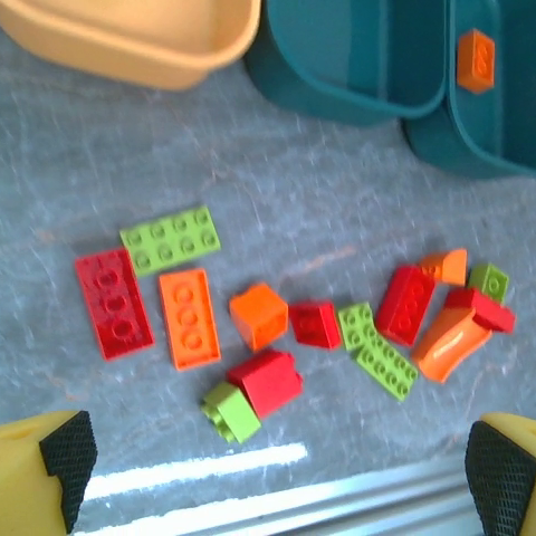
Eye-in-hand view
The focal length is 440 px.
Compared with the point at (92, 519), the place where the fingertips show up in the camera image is higher.
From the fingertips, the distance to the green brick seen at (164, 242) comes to 8.8 in.
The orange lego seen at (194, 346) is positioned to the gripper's left.
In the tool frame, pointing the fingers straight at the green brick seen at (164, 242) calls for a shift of 3.1 in to the left and 1.6 in down.
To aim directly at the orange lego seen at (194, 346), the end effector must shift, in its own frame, down.
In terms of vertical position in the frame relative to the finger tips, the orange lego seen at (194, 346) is further up.
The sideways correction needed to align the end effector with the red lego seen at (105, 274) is 4.2 in to the left.
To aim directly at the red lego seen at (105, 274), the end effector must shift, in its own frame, down.
